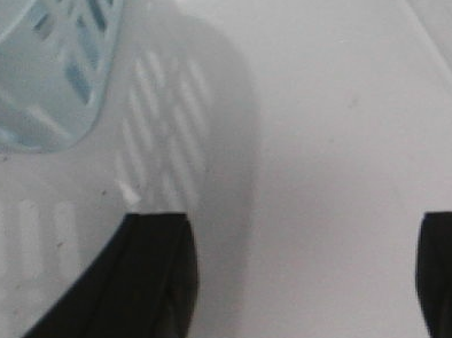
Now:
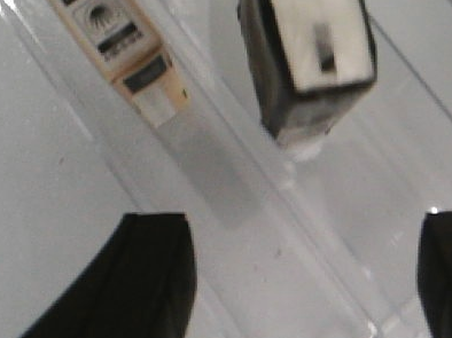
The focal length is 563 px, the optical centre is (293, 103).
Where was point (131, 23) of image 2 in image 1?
out of view
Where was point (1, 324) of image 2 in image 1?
[268, 7]
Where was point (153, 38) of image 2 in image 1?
out of view
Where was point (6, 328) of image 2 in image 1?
[271, 10]
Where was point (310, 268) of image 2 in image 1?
out of view
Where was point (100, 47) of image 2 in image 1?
out of view
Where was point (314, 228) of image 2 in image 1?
out of view
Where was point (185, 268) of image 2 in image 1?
on the gripper
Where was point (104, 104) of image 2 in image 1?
out of view
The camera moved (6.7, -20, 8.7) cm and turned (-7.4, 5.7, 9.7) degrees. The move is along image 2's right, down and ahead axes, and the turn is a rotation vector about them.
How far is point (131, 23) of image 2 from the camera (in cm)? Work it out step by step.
In image 1: out of view, so can't triangulate
Depth ≈ 20.1 cm
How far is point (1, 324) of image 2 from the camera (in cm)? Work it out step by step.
In image 1: (268, 7)
Lens distortion: small
Corrected for the turn = (268, 7) rotated by (7.4, -5.7, -9.7) degrees = (187, -60)
Parallax in y = -60 − 324 = -384 px
Pixels from centre = -60 − 103 = -163 px
Depth = (focal length × move down − pixels from centre × move ahead) ÷ parallax = (563 × (-20) − (-163) × 8.7) ÷ (-384) = (-11260 − (-1418.1)) ÷ (-384) = -9841.9 ÷ (-384) = 25.6 cm
